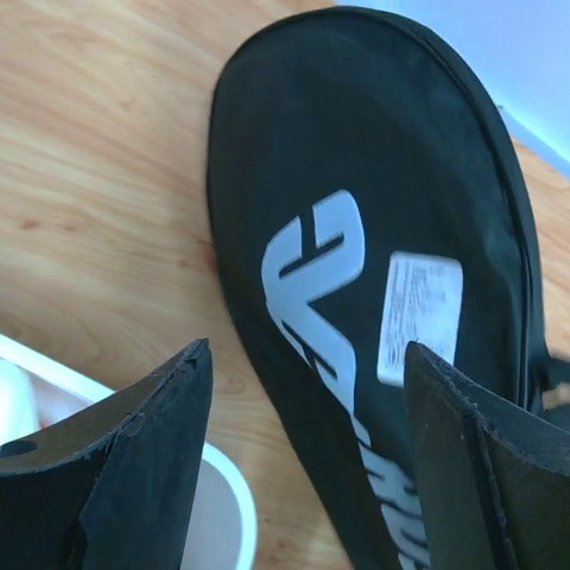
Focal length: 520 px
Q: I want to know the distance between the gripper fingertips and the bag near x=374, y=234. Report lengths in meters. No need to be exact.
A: The distance separating the bag near x=374, y=234 from the fingertips is 0.09 m.
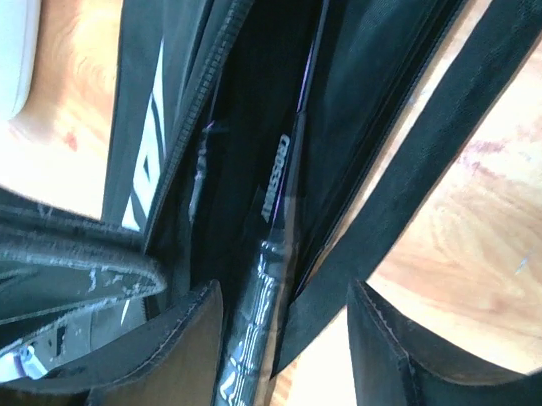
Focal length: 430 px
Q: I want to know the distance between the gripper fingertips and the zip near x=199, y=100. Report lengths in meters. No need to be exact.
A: The distance separating the zip near x=199, y=100 from the fingertips is 0.07 m.
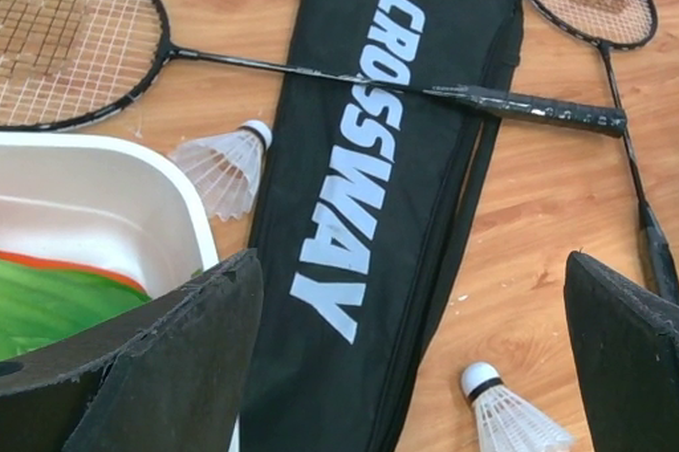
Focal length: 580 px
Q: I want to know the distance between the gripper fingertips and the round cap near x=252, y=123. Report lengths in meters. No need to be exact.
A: The distance separating the round cap near x=252, y=123 from the fingertips is 0.31 m.
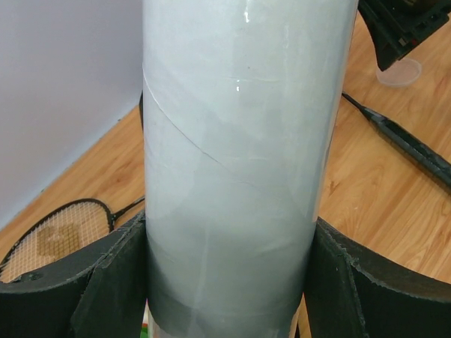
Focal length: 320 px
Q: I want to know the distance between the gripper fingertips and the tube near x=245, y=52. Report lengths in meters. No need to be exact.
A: The distance separating the tube near x=245, y=52 from the fingertips is 0.09 m.
